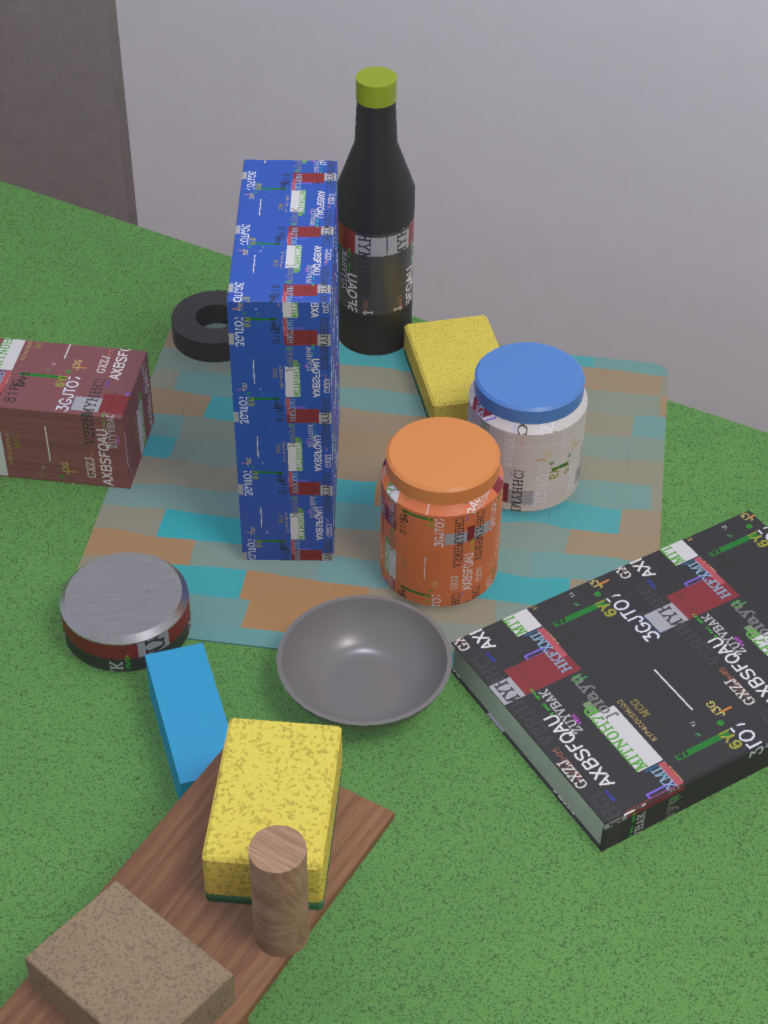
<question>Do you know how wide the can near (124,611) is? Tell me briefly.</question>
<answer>roughly 0.083 m</answer>
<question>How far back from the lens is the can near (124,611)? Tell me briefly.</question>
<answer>The depth is 1.168 m.</answer>
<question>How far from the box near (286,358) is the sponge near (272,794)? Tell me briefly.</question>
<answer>Around 0.300 m.</answer>
